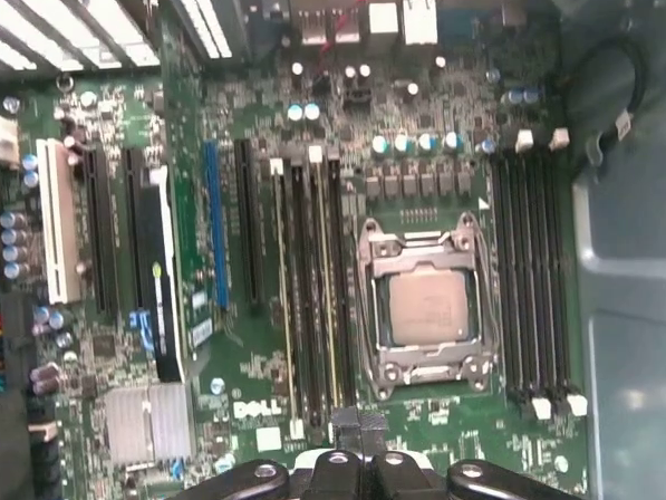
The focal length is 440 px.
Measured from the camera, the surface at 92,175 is 236 mm away.
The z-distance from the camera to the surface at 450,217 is 255 mm.
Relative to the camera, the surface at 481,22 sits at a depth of 248 mm.
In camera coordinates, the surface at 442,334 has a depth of 248 mm.
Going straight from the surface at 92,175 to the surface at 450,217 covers 199 mm.
